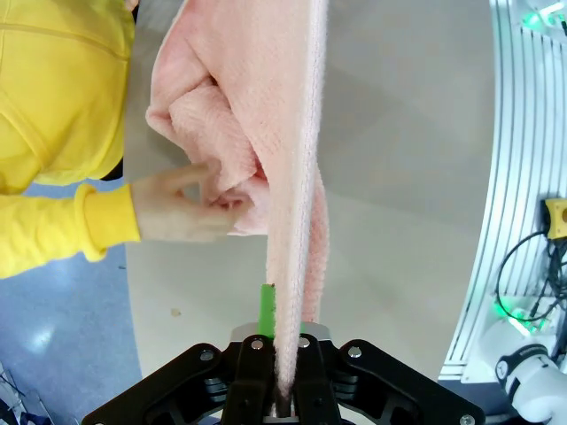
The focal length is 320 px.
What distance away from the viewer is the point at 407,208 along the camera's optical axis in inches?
17.79

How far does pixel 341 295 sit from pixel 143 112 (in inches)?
17.47

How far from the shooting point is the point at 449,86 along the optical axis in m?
0.40

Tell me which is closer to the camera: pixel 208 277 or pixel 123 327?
pixel 208 277

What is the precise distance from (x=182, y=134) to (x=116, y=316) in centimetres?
167.5

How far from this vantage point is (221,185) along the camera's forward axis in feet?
1.23

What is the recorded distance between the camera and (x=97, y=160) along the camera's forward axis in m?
0.48

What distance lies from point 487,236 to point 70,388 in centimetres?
286.2

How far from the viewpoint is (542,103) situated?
49.0 cm

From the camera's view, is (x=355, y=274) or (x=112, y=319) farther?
(x=112, y=319)

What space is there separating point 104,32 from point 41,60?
0.478ft

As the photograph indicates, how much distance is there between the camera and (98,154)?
1.562ft

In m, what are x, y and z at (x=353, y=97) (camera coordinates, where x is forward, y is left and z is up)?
(0.432, -0.101, 0.172)

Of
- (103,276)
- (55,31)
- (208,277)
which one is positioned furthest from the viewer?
(103,276)

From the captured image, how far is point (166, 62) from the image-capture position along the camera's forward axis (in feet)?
1.38

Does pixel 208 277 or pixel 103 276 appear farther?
pixel 103 276

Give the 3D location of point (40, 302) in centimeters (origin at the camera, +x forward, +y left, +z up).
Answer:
(178.0, 173.8, -60.6)

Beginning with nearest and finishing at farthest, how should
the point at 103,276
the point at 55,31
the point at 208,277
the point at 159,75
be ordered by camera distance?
1. the point at 55,31
2. the point at 159,75
3. the point at 208,277
4. the point at 103,276

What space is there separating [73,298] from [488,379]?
2.14 meters

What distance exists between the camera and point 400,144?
43.6cm

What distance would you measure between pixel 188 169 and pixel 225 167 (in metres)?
0.04

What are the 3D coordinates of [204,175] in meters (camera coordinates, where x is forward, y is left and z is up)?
(0.367, 0.092, 0.049)

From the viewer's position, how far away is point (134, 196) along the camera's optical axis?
33.5 cm
